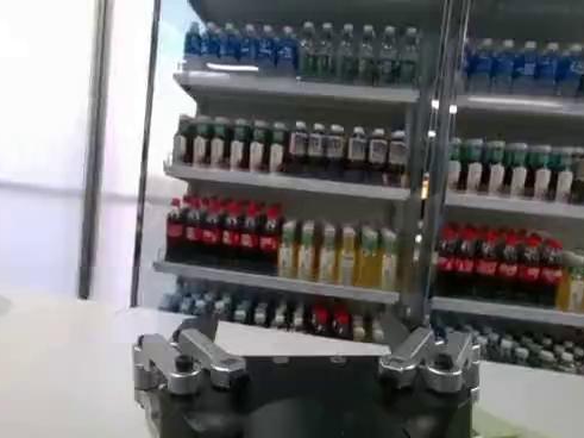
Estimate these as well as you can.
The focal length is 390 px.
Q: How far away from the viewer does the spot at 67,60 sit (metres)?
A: 2.09 metres
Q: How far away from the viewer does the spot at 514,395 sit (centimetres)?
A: 55 centimetres
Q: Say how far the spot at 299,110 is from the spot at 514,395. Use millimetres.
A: 1322 millimetres
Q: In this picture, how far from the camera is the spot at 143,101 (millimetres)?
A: 2070 millimetres
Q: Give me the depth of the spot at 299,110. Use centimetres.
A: 164 centimetres
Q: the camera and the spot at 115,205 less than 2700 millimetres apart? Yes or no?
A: yes
